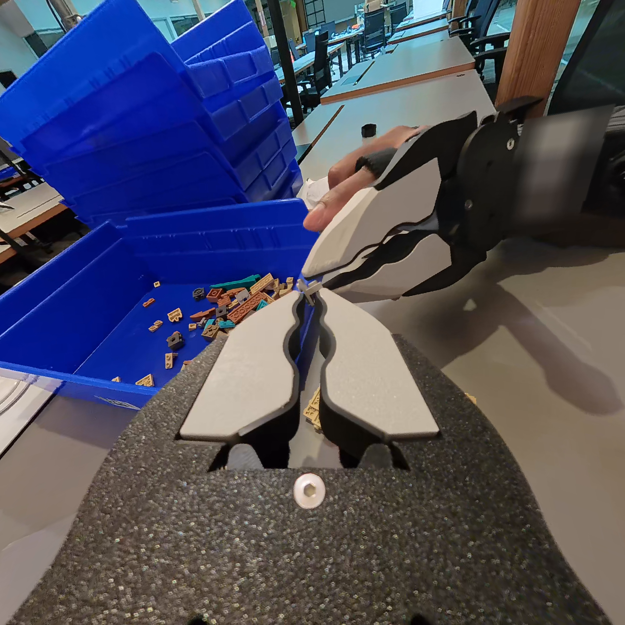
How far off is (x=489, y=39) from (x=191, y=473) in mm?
2698

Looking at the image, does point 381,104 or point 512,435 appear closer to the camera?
point 512,435

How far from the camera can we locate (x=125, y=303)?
1.200 feet

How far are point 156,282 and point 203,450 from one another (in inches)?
15.95

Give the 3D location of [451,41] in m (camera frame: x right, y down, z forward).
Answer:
(0.967, -1.887, 1.826)

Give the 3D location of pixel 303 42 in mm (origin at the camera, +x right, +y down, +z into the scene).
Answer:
(-174, -5076, 4930)

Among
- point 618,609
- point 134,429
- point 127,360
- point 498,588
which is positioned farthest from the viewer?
point 127,360

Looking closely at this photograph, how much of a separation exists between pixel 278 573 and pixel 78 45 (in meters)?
0.388

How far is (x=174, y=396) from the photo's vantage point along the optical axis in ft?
0.239

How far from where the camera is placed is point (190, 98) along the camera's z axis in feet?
0.795

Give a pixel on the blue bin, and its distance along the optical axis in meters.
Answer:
(101, 304), 0.339 meters

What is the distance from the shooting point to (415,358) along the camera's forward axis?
0.280 ft

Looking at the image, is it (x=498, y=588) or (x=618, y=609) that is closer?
(x=498, y=588)

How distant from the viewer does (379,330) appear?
0.098 m

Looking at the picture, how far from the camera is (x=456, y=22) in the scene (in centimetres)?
361.6

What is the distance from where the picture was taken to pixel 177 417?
0.220 feet

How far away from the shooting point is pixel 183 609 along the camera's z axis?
3.7cm

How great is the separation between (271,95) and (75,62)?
0.210m
